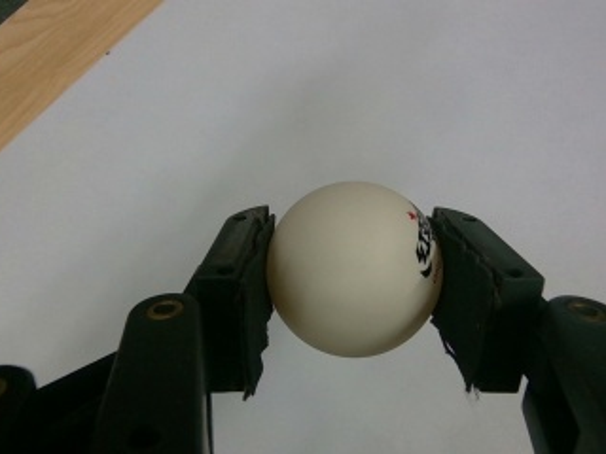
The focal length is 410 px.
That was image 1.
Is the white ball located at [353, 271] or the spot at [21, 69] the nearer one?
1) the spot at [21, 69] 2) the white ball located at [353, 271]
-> 2) the white ball located at [353, 271]
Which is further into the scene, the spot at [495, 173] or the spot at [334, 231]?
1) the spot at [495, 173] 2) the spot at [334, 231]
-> 1) the spot at [495, 173]
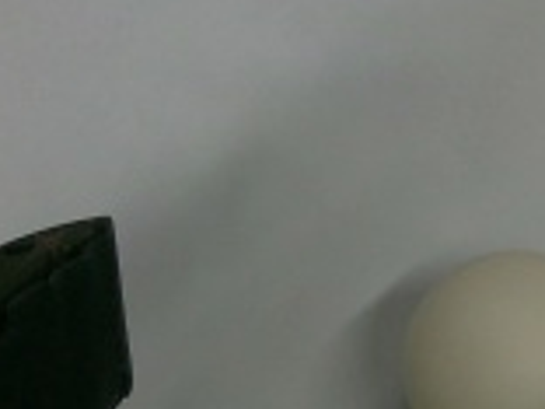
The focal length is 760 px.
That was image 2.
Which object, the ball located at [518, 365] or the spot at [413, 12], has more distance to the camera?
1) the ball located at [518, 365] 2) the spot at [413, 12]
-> 2) the spot at [413, 12]
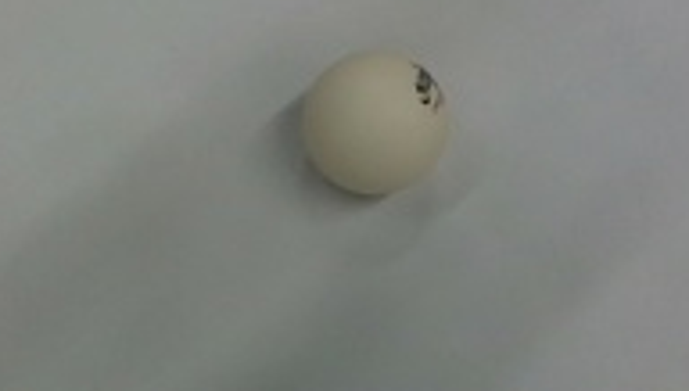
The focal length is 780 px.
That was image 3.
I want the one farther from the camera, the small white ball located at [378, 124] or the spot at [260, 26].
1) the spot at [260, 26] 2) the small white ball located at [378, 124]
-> 1) the spot at [260, 26]
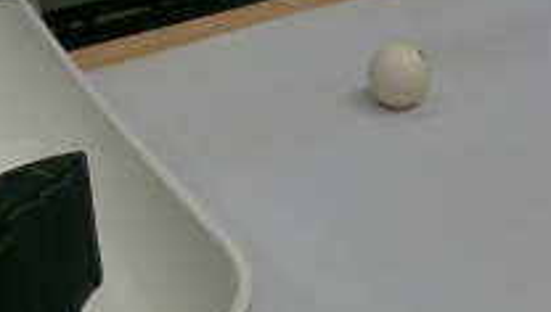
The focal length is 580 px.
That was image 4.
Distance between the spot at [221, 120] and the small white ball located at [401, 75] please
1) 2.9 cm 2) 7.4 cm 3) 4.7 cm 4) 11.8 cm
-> 4) 11.8 cm
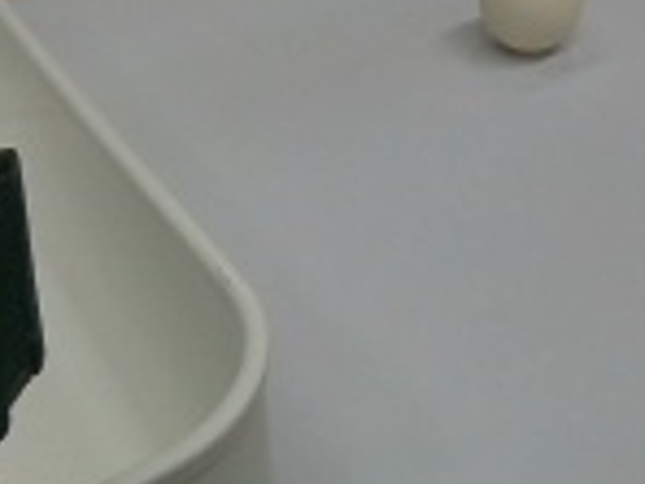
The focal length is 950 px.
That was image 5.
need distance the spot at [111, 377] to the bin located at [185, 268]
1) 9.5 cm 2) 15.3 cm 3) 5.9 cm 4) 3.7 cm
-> 1) 9.5 cm
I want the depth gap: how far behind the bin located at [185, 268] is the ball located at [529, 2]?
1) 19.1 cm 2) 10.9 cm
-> 1) 19.1 cm
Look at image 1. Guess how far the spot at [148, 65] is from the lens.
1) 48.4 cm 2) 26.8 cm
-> 2) 26.8 cm
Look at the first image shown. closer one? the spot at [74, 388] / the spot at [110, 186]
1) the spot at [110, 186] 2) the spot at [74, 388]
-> 2) the spot at [74, 388]
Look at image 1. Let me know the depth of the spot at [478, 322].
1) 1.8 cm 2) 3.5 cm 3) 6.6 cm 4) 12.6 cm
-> 3) 6.6 cm
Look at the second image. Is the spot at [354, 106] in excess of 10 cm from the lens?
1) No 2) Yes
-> 2) Yes
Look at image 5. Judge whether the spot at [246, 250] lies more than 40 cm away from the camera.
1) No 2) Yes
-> 1) No
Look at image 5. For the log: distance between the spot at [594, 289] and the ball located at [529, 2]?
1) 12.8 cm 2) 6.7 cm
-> 1) 12.8 cm
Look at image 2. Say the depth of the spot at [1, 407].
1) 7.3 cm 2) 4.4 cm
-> 1) 7.3 cm
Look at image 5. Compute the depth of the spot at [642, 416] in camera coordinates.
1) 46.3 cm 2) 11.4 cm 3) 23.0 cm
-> 3) 23.0 cm
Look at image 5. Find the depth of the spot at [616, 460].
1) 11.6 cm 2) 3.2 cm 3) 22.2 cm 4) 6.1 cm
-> 3) 22.2 cm
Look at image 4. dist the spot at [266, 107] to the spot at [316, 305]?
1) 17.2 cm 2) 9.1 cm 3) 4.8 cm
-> 1) 17.2 cm
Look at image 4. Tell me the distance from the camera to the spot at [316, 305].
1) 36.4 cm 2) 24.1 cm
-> 2) 24.1 cm
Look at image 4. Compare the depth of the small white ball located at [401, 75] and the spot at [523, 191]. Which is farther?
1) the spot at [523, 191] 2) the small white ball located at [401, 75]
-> 2) the small white ball located at [401, 75]
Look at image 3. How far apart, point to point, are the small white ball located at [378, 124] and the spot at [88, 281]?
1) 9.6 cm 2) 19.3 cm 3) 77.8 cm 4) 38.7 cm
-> 1) 9.6 cm
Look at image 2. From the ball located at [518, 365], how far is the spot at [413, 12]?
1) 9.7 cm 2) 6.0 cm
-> 1) 9.7 cm
